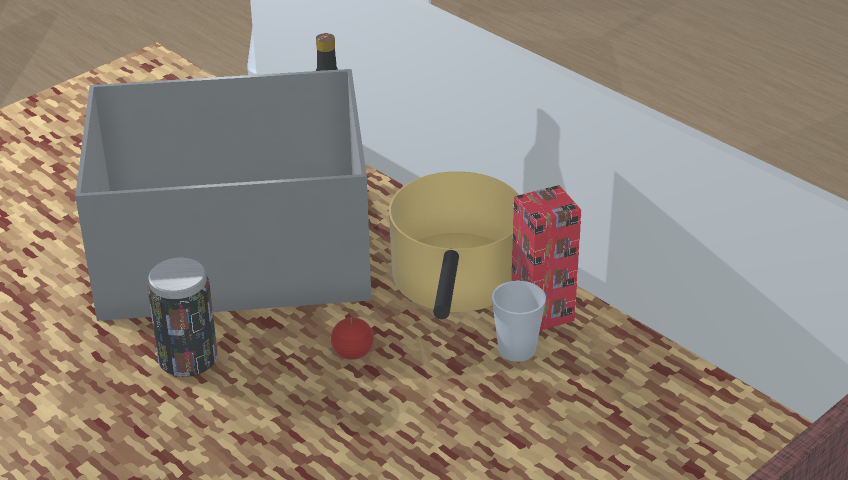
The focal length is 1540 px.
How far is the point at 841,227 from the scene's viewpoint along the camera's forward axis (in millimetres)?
2182

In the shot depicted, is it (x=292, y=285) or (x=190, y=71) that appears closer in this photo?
(x=292, y=285)

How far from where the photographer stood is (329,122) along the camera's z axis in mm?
2422

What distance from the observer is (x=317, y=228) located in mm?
2180

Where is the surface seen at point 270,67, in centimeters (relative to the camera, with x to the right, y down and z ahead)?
(-30.9, -34.7, 309.3)

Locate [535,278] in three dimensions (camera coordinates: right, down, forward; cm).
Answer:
(15.5, 5.4, 214.5)

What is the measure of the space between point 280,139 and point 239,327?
35.7cm

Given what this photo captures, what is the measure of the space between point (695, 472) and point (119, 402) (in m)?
0.776

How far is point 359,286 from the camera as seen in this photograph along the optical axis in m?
2.249

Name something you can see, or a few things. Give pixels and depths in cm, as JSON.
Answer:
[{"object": "jar", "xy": [182, 317], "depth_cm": 206.4}, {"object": "pot", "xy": [456, 225], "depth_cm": 238.7}]

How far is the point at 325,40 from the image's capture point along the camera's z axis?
2.428 m

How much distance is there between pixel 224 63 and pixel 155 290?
8.371ft

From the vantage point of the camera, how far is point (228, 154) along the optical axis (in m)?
2.437

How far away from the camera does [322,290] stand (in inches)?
88.44

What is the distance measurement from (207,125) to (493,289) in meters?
0.532

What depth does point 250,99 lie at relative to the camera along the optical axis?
238.2 centimetres

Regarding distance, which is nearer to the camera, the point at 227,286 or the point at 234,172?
the point at 227,286

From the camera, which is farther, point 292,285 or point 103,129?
point 103,129
